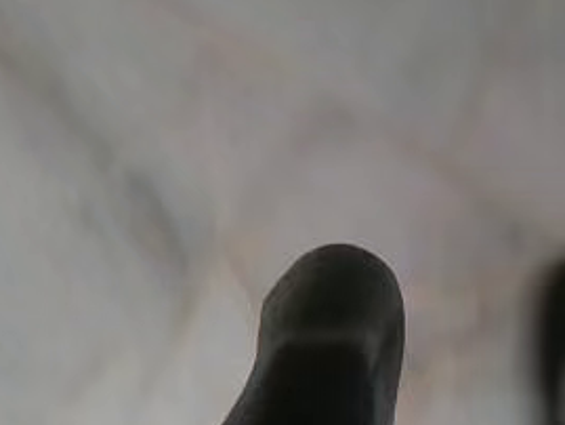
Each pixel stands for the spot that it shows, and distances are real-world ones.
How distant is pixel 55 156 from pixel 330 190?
0.648 feet

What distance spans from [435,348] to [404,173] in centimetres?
12.4

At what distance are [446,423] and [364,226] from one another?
15.0 centimetres

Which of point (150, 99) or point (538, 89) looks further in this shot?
point (150, 99)

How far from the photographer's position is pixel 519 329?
1.910 ft

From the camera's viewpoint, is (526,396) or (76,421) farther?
(76,421)

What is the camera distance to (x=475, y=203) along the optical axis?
0.59m

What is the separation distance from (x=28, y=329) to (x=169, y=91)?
200mm

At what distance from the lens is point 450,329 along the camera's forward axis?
592mm

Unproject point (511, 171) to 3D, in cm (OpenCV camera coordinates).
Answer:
(15.7, -2.8, 58.2)

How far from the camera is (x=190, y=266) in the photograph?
63.4 cm

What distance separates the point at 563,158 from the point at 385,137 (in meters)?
0.12

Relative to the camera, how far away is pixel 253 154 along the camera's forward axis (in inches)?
24.45

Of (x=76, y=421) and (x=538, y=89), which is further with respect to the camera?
(x=76, y=421)

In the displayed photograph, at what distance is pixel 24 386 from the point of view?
0.66 metres

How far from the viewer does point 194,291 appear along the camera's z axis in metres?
0.63

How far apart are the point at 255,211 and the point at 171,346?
114 millimetres

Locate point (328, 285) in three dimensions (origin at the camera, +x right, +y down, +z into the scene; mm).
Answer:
(5, 7, 88)

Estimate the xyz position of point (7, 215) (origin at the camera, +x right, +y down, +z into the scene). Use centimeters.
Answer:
(-19.3, 0.3, 66.3)

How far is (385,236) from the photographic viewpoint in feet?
1.98

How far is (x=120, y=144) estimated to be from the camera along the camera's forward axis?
0.64 meters
